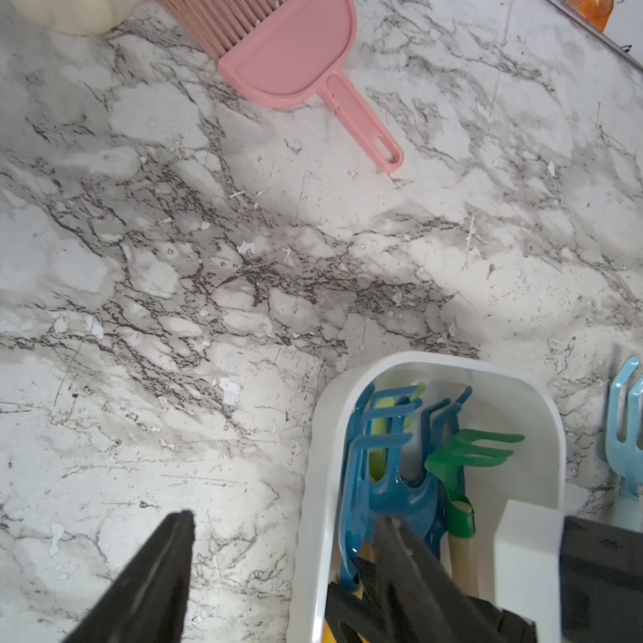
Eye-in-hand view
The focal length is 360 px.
> Asked which side of the pale-blue fork at <632, 423> the dark green rake at <471, 450> is on, which answer would be a lie, left or right?
(a) left
(b) right
b
> In standard pixel coordinates, does the pale-blue fork at <632, 423> have a smaller x-coordinate than the ridged pink dustpan at <287, 60>?
(a) no
(b) yes
a
> Turn the image upside down: which of the dark green rake at <471, 450> or the ridged pink dustpan at <287, 60> would now appear higher?
(a) the dark green rake
(b) the ridged pink dustpan
a
> Quick one, camera's view: which side of the dark green rake at <471, 450> is closer to the gripper, left or right?
(a) left
(b) right
a
